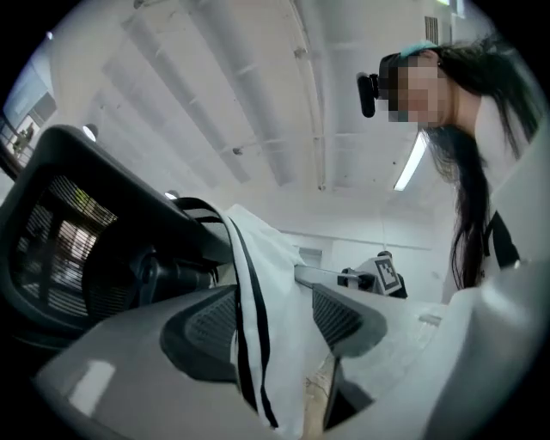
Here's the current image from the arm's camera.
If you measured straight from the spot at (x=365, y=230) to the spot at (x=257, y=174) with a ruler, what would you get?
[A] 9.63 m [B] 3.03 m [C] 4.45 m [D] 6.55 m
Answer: B
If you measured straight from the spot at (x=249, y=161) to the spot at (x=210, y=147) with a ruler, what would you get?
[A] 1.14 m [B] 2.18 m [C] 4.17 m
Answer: A
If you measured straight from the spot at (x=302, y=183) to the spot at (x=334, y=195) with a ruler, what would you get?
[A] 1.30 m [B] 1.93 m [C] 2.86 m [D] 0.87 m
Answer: D
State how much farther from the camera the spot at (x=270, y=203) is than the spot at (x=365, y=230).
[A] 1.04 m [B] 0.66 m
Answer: A
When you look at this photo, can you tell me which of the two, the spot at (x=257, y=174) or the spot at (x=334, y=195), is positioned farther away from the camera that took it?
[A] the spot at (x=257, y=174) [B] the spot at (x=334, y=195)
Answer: A
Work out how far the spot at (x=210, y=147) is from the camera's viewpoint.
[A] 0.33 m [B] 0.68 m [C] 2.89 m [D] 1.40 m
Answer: C
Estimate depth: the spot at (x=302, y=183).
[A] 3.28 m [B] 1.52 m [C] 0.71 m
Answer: A
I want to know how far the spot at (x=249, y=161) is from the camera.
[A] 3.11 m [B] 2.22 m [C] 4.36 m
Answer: A
